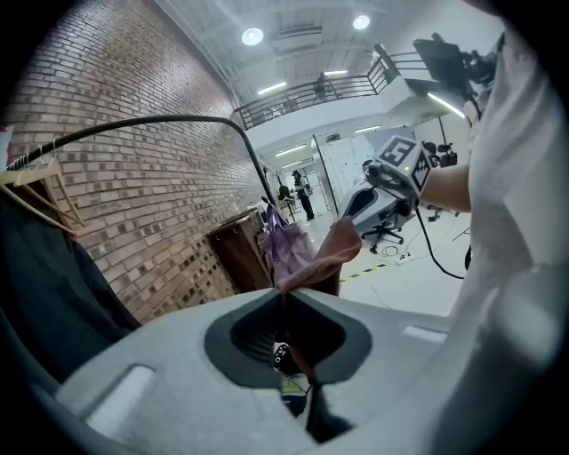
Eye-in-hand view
Between the spot at pixel (231, 117) and the spot at pixel (395, 270), the one closer to the camera is the spot at pixel (395, 270).
In camera coordinates, the spot at pixel (379, 170) has a depth of 20 centimetres.
The spot at pixel (244, 126) and the spot at pixel (256, 200) are 240 centimetres apart.
Of the spot at pixel (256, 200) and the spot at pixel (240, 179), the shallower in depth is the spot at pixel (240, 179).
In camera coordinates, the spot at pixel (312, 121) has a depth of 302 centimetres.
